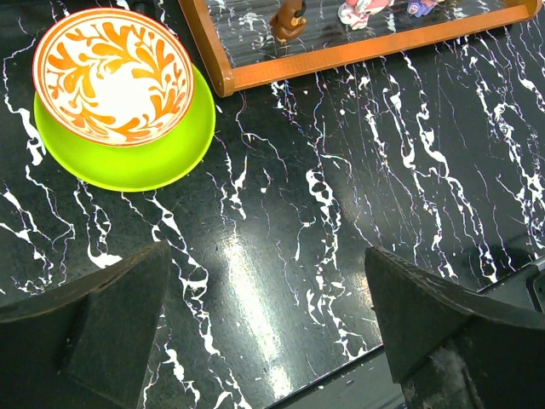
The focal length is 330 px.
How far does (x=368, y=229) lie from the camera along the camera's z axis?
0.370 meters

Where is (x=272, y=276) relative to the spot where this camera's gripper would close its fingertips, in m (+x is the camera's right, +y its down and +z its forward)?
(0.000, 0.049, 0.180)

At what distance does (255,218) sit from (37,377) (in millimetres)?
272

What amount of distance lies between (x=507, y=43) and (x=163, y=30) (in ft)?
1.644

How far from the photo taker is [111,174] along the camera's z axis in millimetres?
289

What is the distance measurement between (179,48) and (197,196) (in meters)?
0.129

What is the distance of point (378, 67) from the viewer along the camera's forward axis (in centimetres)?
41.0

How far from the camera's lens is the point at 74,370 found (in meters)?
0.075

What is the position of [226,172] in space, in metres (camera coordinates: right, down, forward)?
(-0.048, -0.035, 0.332)

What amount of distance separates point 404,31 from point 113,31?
353 millimetres

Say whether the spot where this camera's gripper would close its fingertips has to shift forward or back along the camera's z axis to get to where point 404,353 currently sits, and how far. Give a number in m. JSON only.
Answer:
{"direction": "back", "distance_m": 0.043}

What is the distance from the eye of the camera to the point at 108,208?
0.295 m

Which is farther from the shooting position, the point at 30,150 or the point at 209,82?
the point at 209,82

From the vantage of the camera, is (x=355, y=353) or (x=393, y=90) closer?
(x=355, y=353)

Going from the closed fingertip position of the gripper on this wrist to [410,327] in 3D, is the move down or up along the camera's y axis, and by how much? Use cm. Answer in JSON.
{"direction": "down", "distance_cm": 1.8}

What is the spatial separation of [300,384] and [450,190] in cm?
29.0

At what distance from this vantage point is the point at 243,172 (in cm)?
33.8

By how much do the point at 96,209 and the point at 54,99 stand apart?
9.4 centimetres

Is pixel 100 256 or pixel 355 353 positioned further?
pixel 355 353

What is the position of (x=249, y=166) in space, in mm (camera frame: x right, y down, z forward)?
(-25, -42, 340)

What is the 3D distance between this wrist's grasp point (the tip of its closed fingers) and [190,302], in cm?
18.4

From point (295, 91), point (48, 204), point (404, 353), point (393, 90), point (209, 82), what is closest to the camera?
point (404, 353)

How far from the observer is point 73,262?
0.280 m

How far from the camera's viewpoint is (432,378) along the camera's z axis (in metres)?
0.089

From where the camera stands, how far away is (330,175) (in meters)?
0.367

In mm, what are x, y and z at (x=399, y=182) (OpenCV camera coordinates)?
(149, -29, 392)

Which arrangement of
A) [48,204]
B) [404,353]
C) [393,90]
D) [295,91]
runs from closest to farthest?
[404,353] → [48,204] → [295,91] → [393,90]
